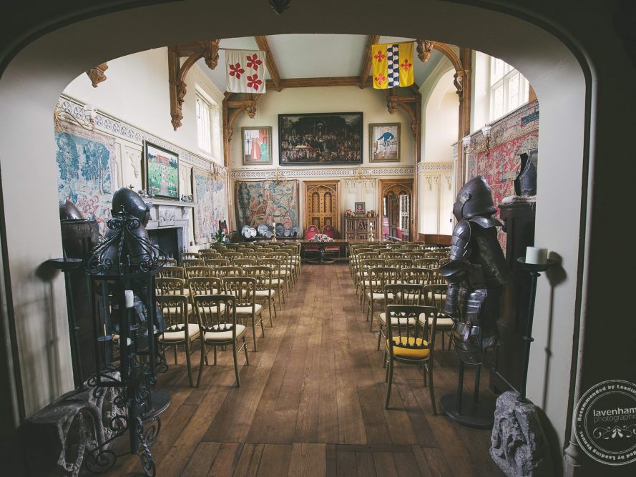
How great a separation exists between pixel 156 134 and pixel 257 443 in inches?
288

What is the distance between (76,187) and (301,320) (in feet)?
13.6

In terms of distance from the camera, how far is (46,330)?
78.2 inches

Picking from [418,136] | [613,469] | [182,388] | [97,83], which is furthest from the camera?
[418,136]

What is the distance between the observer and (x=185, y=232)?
8416 mm

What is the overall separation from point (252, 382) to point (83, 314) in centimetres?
169

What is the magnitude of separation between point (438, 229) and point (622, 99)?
1098 centimetres

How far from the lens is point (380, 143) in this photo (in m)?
13.1

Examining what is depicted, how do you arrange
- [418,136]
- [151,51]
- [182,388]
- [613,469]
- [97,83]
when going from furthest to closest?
[418,136], [151,51], [97,83], [182,388], [613,469]

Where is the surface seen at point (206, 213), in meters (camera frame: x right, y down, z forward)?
(-3.86, -0.86, 10.30)

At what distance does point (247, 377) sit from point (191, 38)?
3.07 m

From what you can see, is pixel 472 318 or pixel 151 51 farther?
pixel 151 51

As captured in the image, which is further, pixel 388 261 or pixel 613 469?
pixel 388 261

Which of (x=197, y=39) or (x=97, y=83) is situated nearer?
(x=197, y=39)

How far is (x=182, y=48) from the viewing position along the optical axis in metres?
7.71

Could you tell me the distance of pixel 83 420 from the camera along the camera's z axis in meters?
1.97

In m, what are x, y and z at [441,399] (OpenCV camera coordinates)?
(1.11, 1.45, 2.73)

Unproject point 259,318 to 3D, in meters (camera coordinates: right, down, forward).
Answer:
(-0.91, 1.24, 4.62)

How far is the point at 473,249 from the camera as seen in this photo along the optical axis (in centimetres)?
244

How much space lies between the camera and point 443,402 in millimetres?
2669

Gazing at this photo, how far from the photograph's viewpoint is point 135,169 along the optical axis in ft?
20.8

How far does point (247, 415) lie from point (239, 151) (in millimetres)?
12252

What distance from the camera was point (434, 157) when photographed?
1200 centimetres
